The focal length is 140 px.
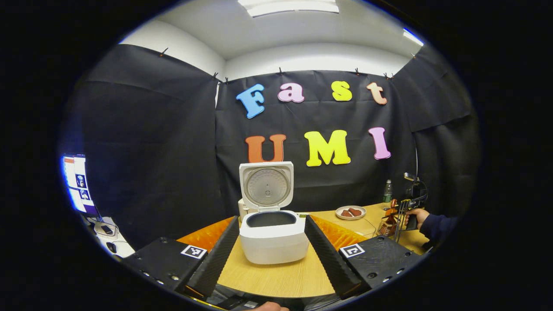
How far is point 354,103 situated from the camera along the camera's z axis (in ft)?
3.148

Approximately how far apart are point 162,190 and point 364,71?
2017 millimetres

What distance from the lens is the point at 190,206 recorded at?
735mm

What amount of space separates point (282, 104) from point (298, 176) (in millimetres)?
664

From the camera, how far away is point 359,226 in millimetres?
529

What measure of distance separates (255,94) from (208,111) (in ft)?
1.419

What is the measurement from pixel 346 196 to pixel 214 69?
2.346 meters

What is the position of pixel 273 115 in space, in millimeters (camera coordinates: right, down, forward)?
(-22, -366, 1069)

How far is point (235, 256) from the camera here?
1.183 ft

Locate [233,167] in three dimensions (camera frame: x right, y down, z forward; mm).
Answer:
(-331, 108, 1032)

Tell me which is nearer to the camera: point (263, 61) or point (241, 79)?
point (241, 79)

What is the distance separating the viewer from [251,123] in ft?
3.542

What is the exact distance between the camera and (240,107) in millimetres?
1095

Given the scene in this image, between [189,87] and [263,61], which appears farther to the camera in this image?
[263,61]

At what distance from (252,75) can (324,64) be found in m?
0.747

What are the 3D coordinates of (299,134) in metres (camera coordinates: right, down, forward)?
(0.178, -0.180, 1.039)

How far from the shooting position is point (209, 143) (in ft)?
3.204

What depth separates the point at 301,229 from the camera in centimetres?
32.8

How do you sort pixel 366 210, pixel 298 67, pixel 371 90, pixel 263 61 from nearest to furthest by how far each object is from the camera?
pixel 366 210, pixel 371 90, pixel 298 67, pixel 263 61

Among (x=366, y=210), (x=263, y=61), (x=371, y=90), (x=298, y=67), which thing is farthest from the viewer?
(x=263, y=61)

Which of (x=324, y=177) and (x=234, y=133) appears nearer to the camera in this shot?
(x=324, y=177)

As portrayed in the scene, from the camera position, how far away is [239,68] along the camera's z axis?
1610 mm

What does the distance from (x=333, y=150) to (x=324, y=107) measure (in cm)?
40.5
